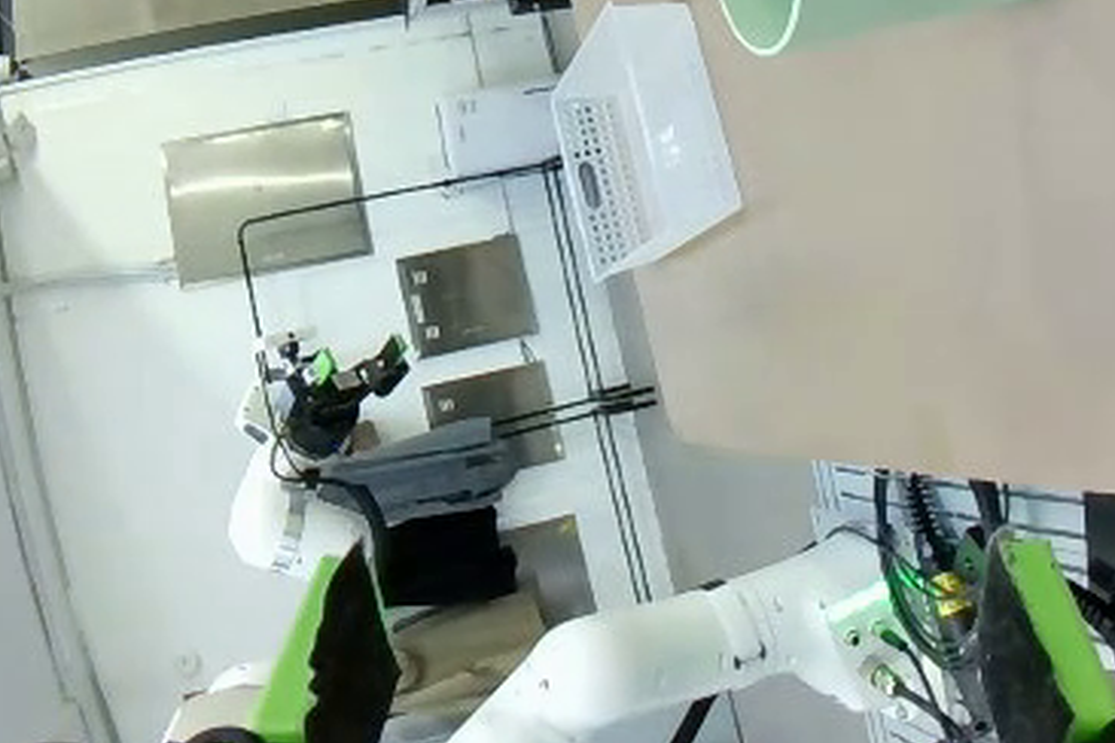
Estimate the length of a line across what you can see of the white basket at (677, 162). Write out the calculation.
Real span ≈ 23.6 cm
Opposite edges: (606, 11), (670, 250)
Span in pixels = √((670 − 606)² + (250 − 11)²) = 247 px
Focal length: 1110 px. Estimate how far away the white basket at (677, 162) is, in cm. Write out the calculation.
Distance from the camera = focal length × real span / span in pixels = 1110 × 23.6 / 247 = 106.1 cm
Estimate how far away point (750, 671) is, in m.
1.03
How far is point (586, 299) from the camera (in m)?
4.37
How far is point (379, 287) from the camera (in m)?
4.19
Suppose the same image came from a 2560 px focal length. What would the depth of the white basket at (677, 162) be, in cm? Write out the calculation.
Distance from the camera = focal length × real span / span in pixels = 2560 × 23.6 / 247 = 244.6 cm
